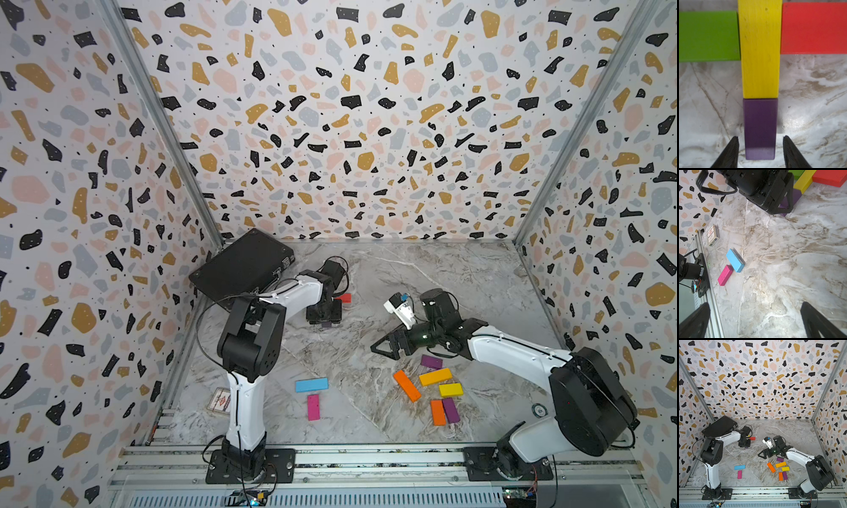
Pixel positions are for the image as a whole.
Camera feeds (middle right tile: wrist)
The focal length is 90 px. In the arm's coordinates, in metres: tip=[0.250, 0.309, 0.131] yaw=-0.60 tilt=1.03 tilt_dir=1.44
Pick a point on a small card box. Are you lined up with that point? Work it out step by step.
Small card box: at (713, 237)
Where the gripper would land if lowered straight down: (792, 302)
Gap right in the image ≈ -0.303 m
Gap up in the image ≈ 0.232 m
Image right, in the arm's axes = (cos(yaw), sin(yaw)) = (cos(-0.60), sin(-0.60)) = (0.825, -0.565)
Image up, in the arm's axes = (-sin(yaw), cos(yaw)) = (0.565, 0.825)
Move = gap right × image right + gap up × image up = -0.303 × (0.825, -0.565) + 0.232 × (0.565, 0.825) = (-0.119, 0.363) m
New position = tip + move = (0.250, 0.309) + (-0.119, 0.363) = (0.131, 0.672) m
Length of the move = √((-0.119)² + 0.363²) = 0.382 m
Lined up (within 0.02 m)? 0.382 ≥ 0.02, so no
